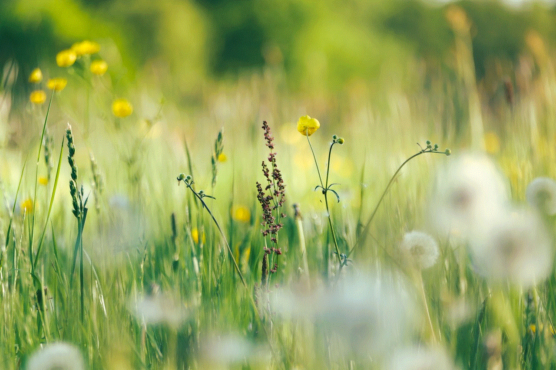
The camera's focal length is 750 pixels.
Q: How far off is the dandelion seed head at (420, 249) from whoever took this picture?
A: 0.840 m
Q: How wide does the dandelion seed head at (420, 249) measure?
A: 0.046 m
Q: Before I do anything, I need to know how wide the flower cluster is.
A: 0.031 m
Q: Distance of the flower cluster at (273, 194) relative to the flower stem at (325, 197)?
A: 0.107 m
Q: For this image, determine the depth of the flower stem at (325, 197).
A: 0.780 m
